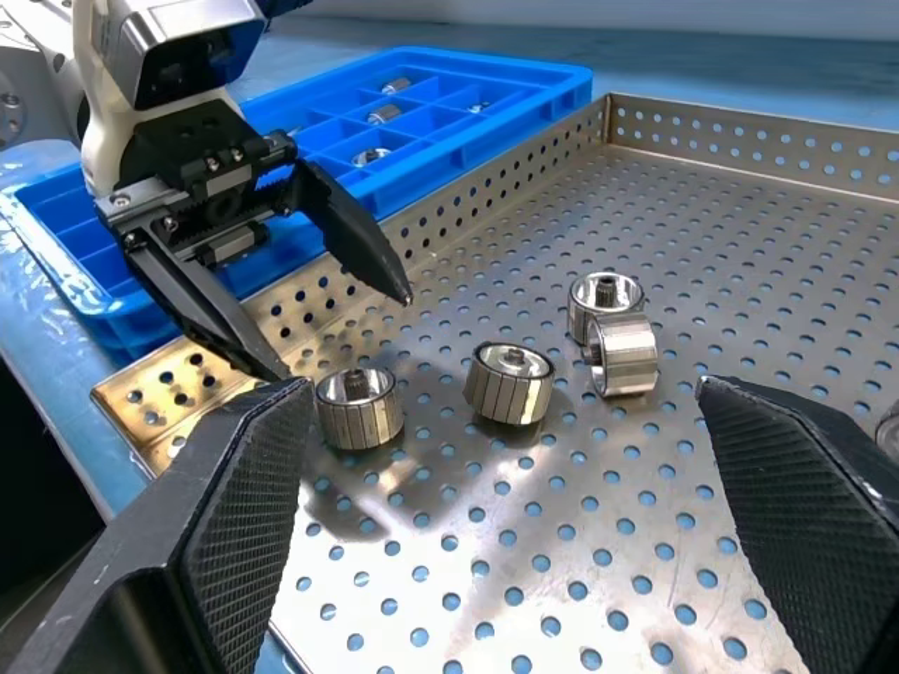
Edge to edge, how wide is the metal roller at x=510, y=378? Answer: Measured across, the metal roller at x=510, y=378 comes to 3.3 cm.
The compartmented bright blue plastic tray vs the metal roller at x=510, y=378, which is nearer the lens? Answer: From the camera's viewpoint, the closer of the compartmented bright blue plastic tray and the metal roller at x=510, y=378 is the metal roller.
